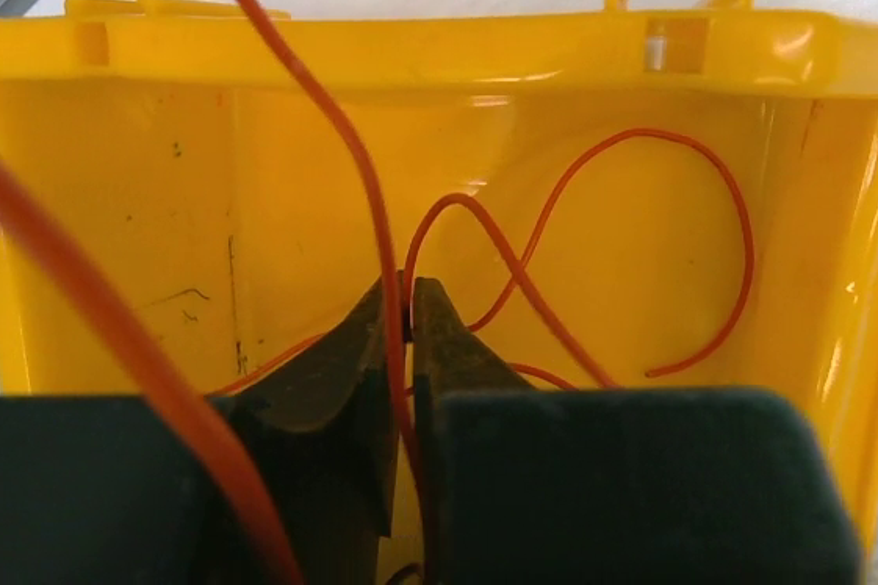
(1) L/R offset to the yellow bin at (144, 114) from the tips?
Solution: Left by 0.06 m.
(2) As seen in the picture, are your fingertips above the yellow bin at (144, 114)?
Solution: No.
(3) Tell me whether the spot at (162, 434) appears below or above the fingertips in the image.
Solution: Below.
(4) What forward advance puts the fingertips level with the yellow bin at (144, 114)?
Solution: Approximately 0.03 m.
